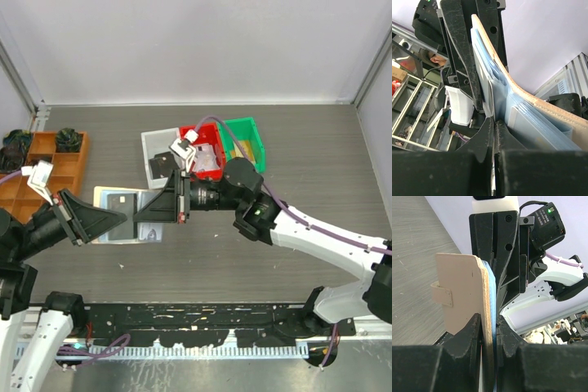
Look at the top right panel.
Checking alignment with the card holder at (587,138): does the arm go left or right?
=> right
